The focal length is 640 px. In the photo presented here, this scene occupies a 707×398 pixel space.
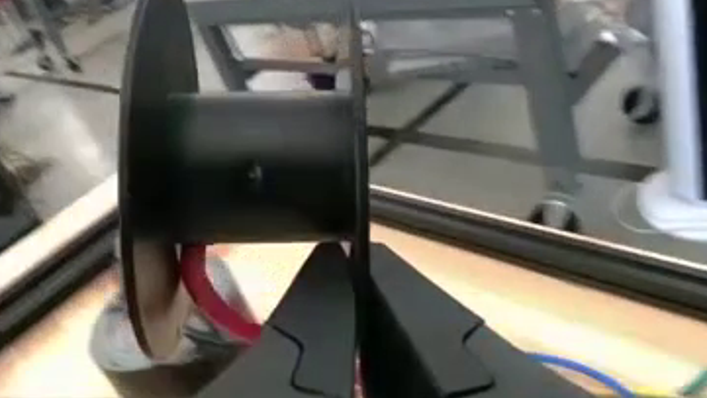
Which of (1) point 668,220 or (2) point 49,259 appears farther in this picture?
(1) point 668,220

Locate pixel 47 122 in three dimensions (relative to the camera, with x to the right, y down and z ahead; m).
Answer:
(-1.903, -0.474, 3.745)

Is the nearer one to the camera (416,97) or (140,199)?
(140,199)

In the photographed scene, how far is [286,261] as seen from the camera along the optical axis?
54.0 centimetres

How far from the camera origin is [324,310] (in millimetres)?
81

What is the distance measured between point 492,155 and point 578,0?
0.586m

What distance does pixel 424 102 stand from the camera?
7.979 feet

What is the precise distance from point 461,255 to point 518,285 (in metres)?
0.053

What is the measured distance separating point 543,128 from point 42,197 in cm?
235.5

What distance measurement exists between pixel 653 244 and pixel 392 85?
54.91 inches

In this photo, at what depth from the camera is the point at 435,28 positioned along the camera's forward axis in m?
1.629

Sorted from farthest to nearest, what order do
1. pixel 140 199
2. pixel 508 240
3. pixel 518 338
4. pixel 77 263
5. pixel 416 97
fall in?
1. pixel 416 97
2. pixel 77 263
3. pixel 508 240
4. pixel 518 338
5. pixel 140 199

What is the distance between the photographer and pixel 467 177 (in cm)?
193.4

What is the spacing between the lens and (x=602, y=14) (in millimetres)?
1468

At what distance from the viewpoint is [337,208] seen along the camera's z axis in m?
0.120

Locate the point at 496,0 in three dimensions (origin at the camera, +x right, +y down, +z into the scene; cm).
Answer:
(27.5, -38.5, 124.5)

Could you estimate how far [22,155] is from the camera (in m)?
3.394

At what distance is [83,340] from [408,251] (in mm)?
291

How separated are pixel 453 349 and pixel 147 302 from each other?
0.062 metres

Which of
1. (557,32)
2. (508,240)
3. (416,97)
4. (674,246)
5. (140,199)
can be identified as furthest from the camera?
(416,97)

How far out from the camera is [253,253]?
562mm

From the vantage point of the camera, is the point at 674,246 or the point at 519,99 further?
the point at 519,99

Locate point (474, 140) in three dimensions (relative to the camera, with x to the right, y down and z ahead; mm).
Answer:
(389, -194, 2106)
